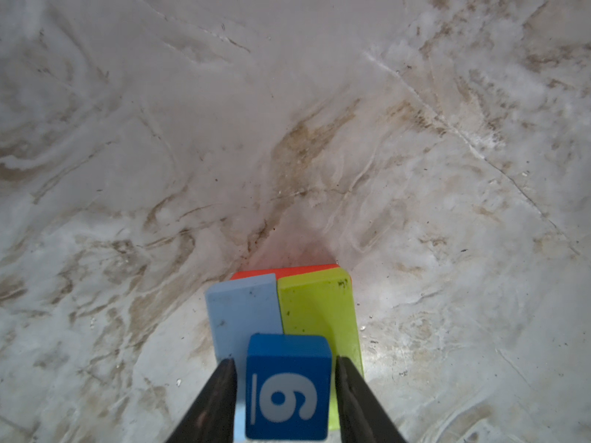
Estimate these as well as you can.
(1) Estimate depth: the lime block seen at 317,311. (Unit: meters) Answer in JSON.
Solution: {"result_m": 0.100}
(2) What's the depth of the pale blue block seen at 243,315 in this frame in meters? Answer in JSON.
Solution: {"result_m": 0.098}
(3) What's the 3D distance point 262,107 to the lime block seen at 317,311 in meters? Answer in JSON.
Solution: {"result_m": 0.105}
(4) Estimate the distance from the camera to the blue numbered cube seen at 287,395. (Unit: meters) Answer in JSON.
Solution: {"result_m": 0.082}
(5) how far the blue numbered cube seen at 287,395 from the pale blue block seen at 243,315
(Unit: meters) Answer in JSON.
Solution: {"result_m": 0.032}
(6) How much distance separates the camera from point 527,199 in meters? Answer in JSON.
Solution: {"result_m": 0.150}
